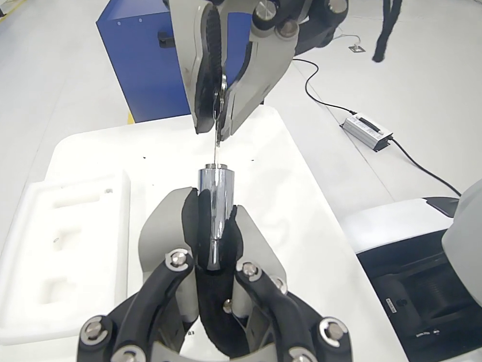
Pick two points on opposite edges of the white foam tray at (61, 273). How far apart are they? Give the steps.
Actual span ~ 22.1 cm
Edge pixels: (2, 255), (127, 260)
Span in the image = sqrt((127 - 2)**2 + (260 - 255)**2) = 125 px
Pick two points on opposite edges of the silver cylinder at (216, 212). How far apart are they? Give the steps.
Actual span ~ 5.2 cm
Edge pixels: (216, 166), (216, 269)
Span in the image = 269 - 166 = 103 px
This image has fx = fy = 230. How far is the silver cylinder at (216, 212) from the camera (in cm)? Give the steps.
Depth = focal length * actual span / span in the image = 230 * 5.2 / 103 = 11.6 cm
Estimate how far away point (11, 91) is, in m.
1.974
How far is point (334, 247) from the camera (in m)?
0.396
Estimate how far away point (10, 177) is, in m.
1.382
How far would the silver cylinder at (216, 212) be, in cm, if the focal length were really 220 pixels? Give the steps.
Depth = focal length * actual span / span in the image = 220 * 5.2 / 103 = 11.1 cm
